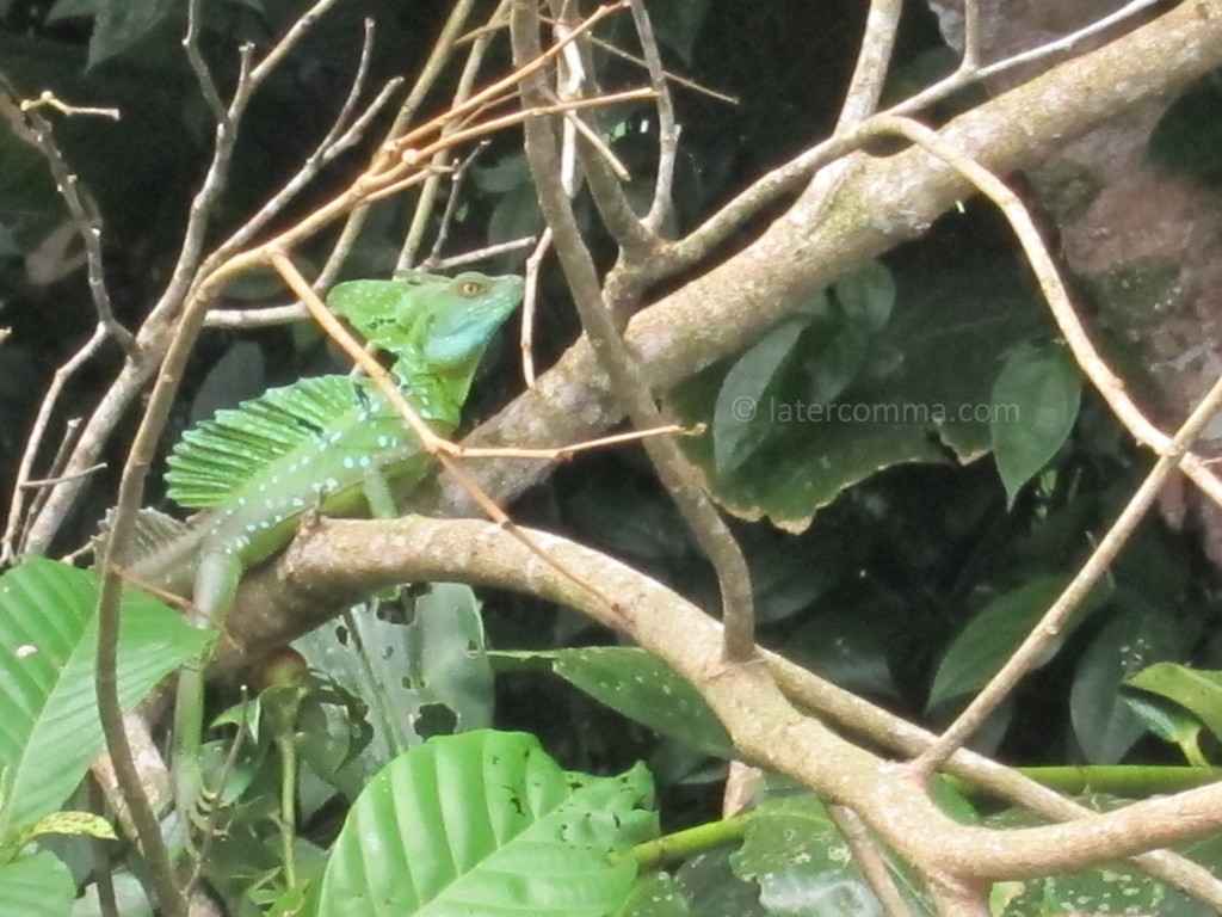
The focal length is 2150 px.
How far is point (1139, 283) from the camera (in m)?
1.275
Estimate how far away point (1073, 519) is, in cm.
133.9
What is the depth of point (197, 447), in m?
1.433
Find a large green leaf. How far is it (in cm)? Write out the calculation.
Location: (635, 691)
Endpoints: (492, 654), (728, 737)
Apparent span = sqrt((728 - 492)^2 + (737 - 654)^2) = 250 px
Actual span: about 12.9 cm
Depth = focal length * actual span / apparent span = 2150 * 12.9 / 250 = 110.9 cm
